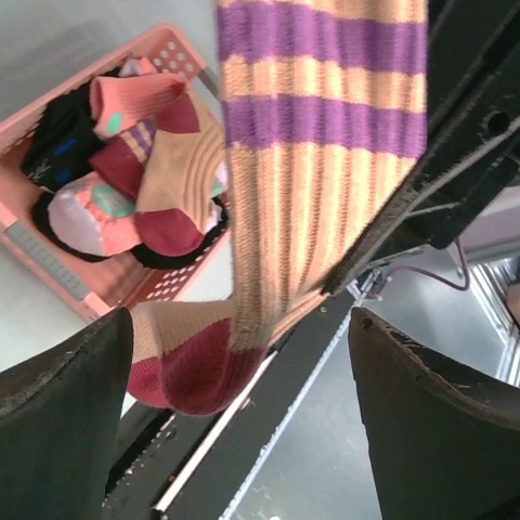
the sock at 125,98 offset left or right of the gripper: 5 in left
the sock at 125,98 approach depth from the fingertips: 13 in
